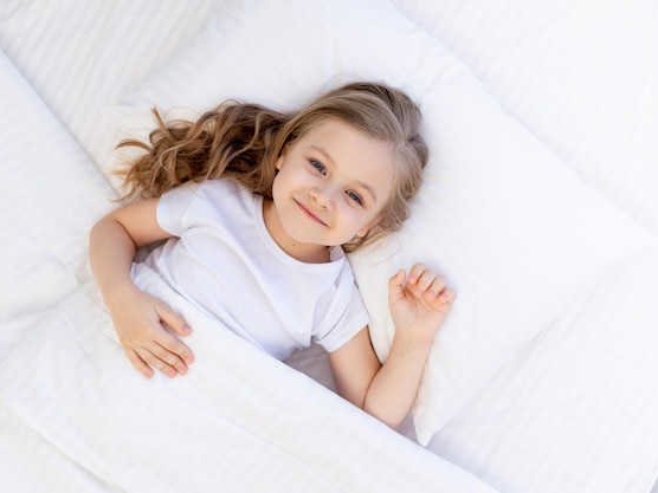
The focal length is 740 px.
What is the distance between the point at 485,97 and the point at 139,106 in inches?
24.2

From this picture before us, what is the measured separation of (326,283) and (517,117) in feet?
1.56

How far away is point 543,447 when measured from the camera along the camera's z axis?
1.28 m

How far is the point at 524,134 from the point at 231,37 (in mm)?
543

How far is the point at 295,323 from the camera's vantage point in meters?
1.26

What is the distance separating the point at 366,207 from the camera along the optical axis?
1172mm

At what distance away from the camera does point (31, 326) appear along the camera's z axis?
4.16 ft

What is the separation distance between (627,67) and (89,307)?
3.49ft

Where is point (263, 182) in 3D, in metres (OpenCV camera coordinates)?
(-0.12, -0.11, 1.31)

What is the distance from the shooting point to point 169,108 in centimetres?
130

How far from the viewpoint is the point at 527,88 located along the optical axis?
137 cm

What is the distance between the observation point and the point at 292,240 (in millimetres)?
1287

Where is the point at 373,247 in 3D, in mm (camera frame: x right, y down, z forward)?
(78, 2, 1297)

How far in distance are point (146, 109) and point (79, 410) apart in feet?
1.73

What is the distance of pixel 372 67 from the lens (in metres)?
1.28

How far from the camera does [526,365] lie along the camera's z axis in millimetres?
1304

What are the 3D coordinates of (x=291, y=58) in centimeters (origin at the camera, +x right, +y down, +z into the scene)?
(-7, -33, 129)

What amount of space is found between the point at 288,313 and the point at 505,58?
2.07ft
